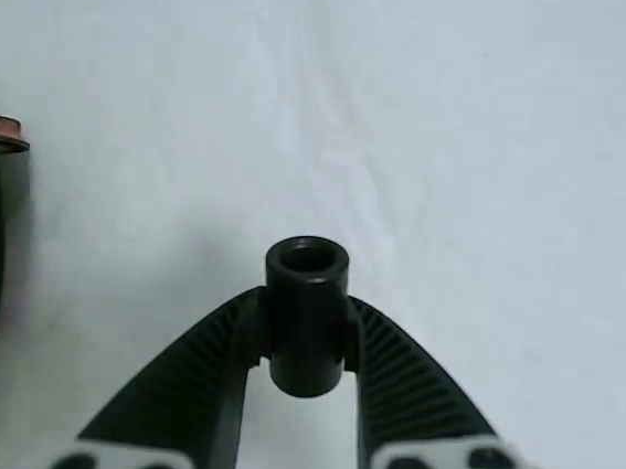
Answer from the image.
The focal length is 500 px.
Input: If you measured straight from the spot at pixel <555, 353> to the short black cylindrical sleeve at <307, 304> with a ruler, what would you get?
Output: 9.8 cm.
Input: Looking at this photo, is the spot at pixel <207, 467> farther from the camera than the short black cylindrical sleeve at <307, 304>?
Output: No.
Input: How far off is the spot at pixel <466, 224> from whoever took this picture?
Output: 17.0 cm.
Input: Depth estimate for the spot at pixel <328, 168>, please.
Output: 17.5 cm.
Input: Depth to the spot at pixel <169, 308>, please.
Output: 17.3 cm.
Input: How do the spot at pixel <555, 353> and the spot at pixel <222, 323> compare, which is closer to the camera?
Output: The spot at pixel <222, 323>.
